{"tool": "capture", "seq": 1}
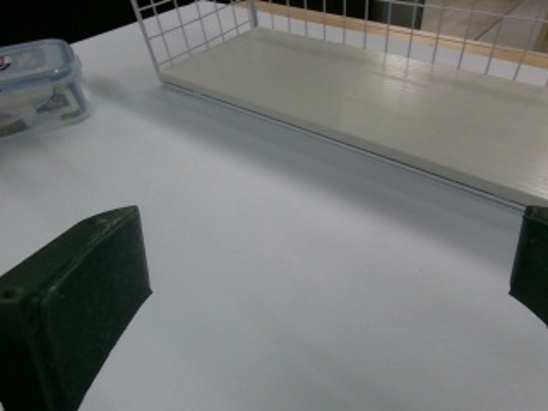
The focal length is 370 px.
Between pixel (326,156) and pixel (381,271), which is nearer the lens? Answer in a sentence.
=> The nearer to the camera, of pixel (381,271) and pixel (326,156), is pixel (381,271).
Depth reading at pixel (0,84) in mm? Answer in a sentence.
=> The range from the camera to pixel (0,84) is 317 millimetres.
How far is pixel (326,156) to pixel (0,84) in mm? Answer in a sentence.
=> Pixel (326,156) and pixel (0,84) are 267 millimetres apart.
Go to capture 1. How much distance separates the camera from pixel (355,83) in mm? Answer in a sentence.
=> Seen from the camera, pixel (355,83) lies at a depth of 333 millimetres.
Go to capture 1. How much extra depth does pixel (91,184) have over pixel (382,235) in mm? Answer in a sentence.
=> Seen from the camera, pixel (91,184) lies further off than pixel (382,235) by about 76 millimetres.
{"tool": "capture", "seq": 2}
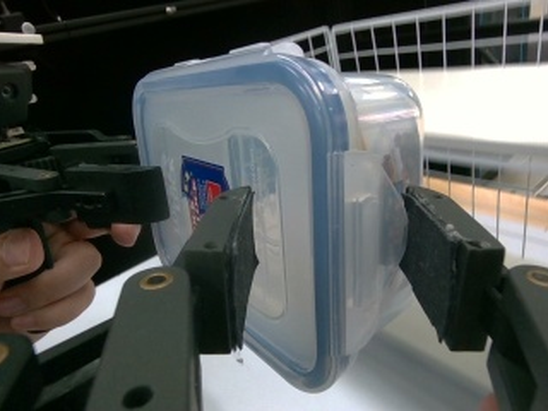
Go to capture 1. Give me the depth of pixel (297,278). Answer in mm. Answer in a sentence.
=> The distance from the camera to pixel (297,278) is 202 millimetres.
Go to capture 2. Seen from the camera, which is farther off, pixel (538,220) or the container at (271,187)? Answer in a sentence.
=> Between pixel (538,220) and the container at (271,187), the more distant from the lens is pixel (538,220).
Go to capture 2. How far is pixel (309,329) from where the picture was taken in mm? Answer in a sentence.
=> The z-distance from the camera to pixel (309,329) is 99 millimetres.
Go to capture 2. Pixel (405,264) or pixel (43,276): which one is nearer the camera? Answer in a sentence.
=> Of pixel (43,276) and pixel (405,264), the one nearer the lens is pixel (405,264).
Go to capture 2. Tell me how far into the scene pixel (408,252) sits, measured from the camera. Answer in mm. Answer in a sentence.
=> The camera sees pixel (408,252) at a depth of 95 millimetres.
